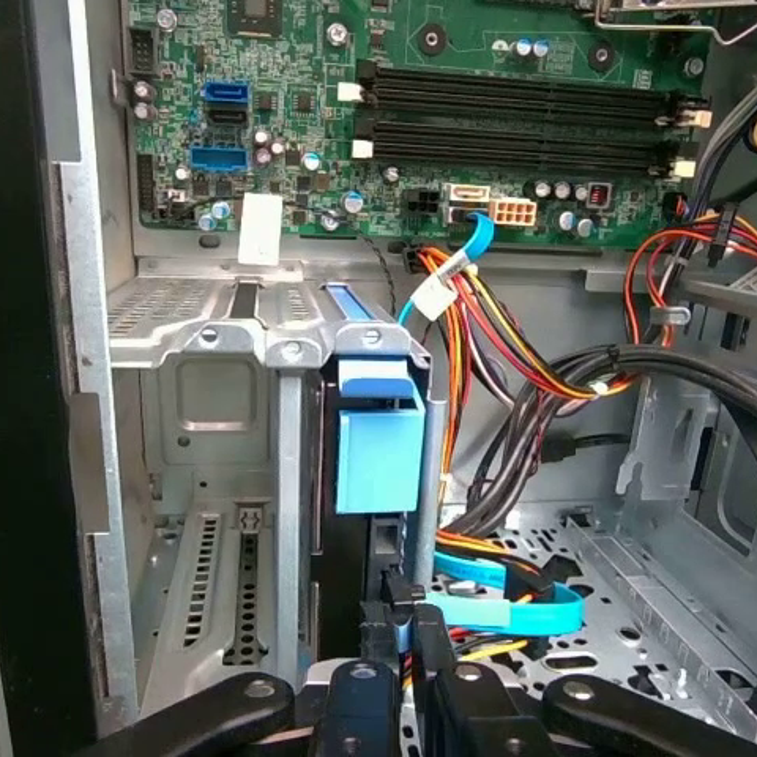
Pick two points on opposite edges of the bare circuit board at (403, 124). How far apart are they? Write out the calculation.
Actual size ~ 23.6 cm
Edge pixels: (133, 124), (702, 124)
Size in pixels = 702 - 133 = 569 px
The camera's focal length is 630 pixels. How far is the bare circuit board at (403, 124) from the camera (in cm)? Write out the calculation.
Distance from the camera = focal length * actual size / size in pixels = 630 * 23.6 / 569 = 26.1 cm
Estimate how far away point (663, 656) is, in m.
0.24
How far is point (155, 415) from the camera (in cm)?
29.6
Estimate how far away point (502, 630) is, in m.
0.17
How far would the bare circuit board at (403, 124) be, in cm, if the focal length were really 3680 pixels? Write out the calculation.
Distance from the camera = focal length * actual size / size in pixels = 3680 * 23.6 / 569 = 152.6 cm
